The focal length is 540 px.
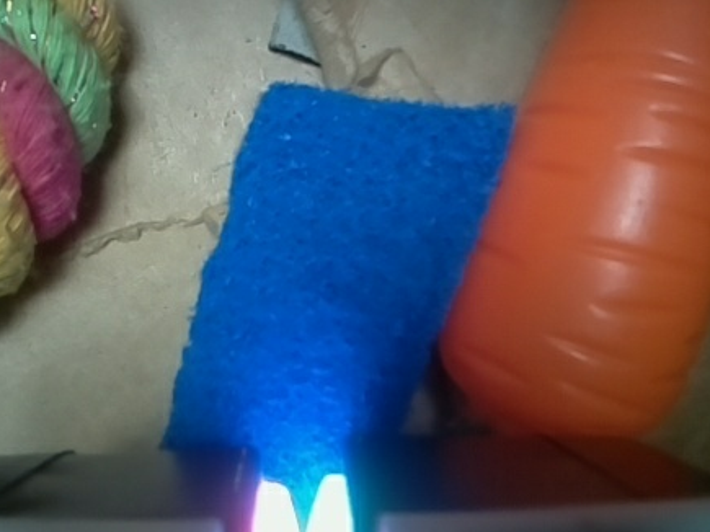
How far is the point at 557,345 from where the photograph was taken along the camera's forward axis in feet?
0.209

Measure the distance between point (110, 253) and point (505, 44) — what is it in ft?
0.215

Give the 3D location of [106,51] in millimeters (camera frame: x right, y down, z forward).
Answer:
(-33, -29, 69)

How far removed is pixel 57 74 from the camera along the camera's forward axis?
63 millimetres

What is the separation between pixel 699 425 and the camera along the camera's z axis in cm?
8.1

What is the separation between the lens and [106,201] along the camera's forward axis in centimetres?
7.6

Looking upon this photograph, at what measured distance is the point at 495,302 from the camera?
66 mm

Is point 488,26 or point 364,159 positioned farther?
point 488,26

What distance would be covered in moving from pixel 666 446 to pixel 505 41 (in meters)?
0.064

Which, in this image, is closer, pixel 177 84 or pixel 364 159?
pixel 364 159

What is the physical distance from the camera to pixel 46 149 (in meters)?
0.062

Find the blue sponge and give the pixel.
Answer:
(340, 268)

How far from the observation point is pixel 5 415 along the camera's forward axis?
7.3cm

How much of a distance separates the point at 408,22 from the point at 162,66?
1.44 inches

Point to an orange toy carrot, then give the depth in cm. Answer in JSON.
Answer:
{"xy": [634, 188], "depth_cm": 6.1}

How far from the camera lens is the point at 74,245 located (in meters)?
0.076

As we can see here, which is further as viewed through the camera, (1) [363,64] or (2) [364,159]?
(1) [363,64]

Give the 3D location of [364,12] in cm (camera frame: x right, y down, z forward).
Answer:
(0.2, -3.7, 7.9)

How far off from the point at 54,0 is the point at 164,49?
0.017m
